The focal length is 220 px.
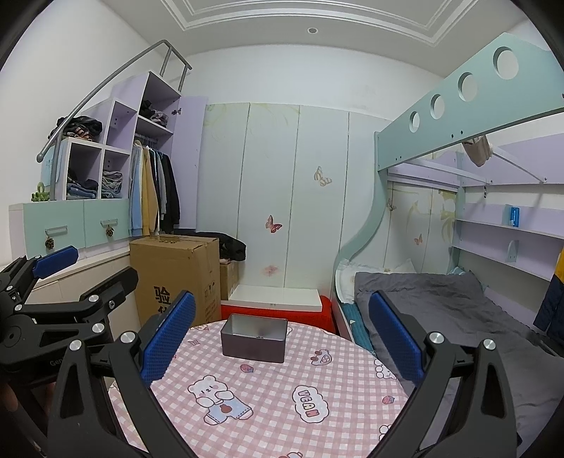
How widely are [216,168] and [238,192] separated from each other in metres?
0.268

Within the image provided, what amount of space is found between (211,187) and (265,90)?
0.918 m

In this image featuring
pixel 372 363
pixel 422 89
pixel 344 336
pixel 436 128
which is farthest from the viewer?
pixel 422 89

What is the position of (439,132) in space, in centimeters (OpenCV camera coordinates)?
(67.7, -41.8, 68.5)

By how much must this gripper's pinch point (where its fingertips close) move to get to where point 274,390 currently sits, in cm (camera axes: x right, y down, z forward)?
(-1.4, 27.1, 20.5)

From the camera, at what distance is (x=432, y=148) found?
2.481 feet

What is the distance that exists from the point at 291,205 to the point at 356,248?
0.595 meters

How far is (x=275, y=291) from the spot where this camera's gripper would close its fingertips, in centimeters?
152.9

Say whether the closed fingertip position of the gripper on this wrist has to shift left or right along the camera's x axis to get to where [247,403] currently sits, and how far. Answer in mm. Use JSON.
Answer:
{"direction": "left", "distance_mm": 60}

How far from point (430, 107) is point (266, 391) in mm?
1191

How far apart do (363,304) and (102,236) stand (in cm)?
150.9

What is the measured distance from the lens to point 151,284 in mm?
990

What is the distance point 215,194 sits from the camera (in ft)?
5.366

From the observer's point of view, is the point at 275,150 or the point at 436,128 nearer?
the point at 436,128

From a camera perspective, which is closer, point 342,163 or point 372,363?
point 372,363

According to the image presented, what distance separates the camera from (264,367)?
40.3 cm

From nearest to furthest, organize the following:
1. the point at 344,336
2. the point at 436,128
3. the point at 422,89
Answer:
the point at 436,128
the point at 344,336
the point at 422,89

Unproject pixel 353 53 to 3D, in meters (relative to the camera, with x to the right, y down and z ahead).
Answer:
(0.669, -1.623, 1.436)

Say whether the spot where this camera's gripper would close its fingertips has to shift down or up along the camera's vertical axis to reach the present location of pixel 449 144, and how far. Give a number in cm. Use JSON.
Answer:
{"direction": "up", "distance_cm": 37.7}

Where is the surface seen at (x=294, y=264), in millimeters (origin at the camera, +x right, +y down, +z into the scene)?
(106, 270, 1667)

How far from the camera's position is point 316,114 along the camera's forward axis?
60.07 inches

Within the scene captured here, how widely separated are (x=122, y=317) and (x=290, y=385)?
107.2 centimetres

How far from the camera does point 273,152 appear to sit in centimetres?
157.8

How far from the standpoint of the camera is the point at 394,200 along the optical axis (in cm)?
155.3

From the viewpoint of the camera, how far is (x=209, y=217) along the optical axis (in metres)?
1.658

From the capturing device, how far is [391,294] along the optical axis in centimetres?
121.4

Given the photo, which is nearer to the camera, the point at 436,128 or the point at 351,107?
the point at 436,128
